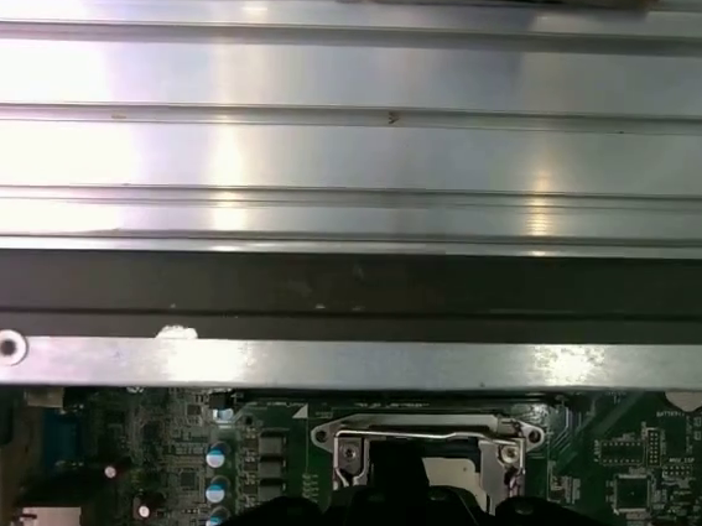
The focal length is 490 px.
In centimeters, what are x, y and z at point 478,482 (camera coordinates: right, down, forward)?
(5.5, 9.4, 20.6)

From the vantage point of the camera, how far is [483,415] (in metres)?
0.212

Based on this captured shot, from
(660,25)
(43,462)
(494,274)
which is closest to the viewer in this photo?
(494,274)

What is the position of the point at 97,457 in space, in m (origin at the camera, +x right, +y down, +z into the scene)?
(-0.111, 0.085, 0.213)

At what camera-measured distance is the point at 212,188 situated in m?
0.252

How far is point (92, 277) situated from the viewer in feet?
0.218

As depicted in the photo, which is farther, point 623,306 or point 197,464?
point 197,464

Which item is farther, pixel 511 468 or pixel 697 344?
pixel 511 468

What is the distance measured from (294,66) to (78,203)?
0.422 feet

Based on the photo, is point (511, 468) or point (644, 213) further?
point (644, 213)

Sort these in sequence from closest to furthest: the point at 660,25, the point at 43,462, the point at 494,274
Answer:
the point at 494,274 < the point at 43,462 < the point at 660,25

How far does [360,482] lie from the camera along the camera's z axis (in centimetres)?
20.4

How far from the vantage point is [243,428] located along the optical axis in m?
0.214

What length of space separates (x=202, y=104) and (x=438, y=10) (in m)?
0.127

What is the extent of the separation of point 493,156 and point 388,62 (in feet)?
0.233

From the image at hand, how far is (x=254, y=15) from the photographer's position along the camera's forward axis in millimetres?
245

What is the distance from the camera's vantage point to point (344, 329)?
0.067 m

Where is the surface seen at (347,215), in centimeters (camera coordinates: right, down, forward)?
(-0.2, -2.4, 25.4)

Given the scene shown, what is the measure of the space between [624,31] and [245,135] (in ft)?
0.647

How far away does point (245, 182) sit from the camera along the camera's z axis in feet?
0.822

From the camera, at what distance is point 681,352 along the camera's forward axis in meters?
0.066

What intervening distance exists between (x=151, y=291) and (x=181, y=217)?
197 millimetres

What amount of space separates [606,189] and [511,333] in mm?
220
